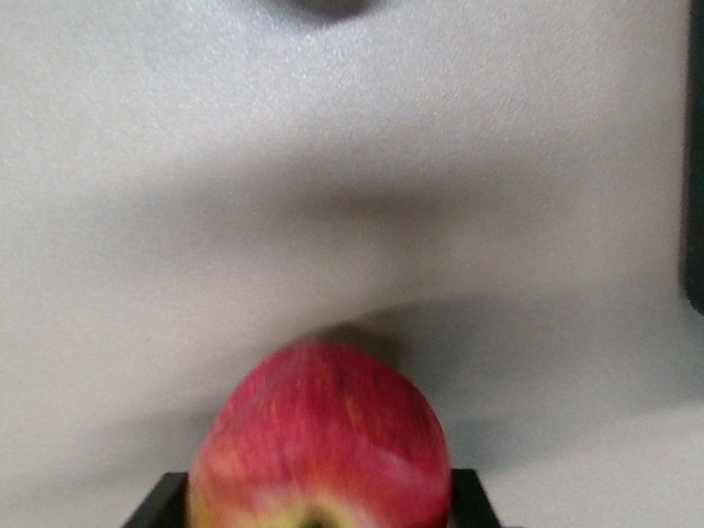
distance from camera to the small red apple located at (317, 461): 12 cm
the surface at (622, 373)–the small red apple located at (317, 461) distance: 12 cm
the surface at (444, 327) camera depth: 18 cm
which farther the surface at (622, 373) vs the surface at (196, 479): the surface at (622, 373)
Euclidean the surface at (3, 484)–the surface at (196, 479): 11 cm
which farther the surface at (3, 484) vs the surface at (425, 134): the surface at (3, 484)
measured depth of the surface at (415, 348): 18 cm
the surface at (105, 189) depth: 16 cm
